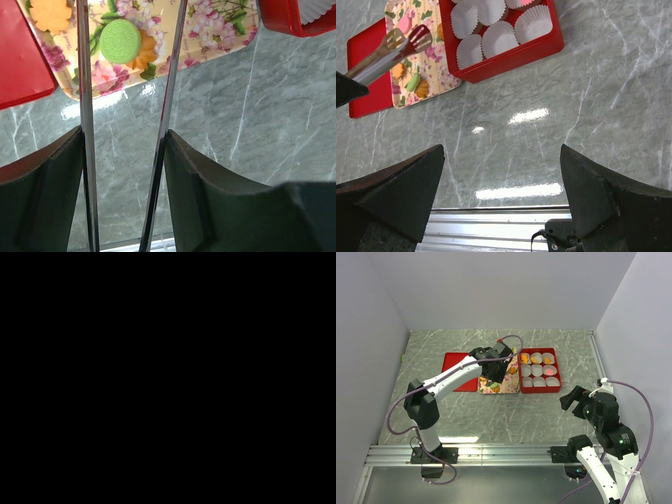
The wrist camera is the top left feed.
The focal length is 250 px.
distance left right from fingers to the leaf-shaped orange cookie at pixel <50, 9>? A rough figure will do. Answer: Left by 8 cm.
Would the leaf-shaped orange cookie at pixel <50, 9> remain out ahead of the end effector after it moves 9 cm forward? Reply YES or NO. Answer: YES.
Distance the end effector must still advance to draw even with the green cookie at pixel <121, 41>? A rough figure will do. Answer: 12 cm.
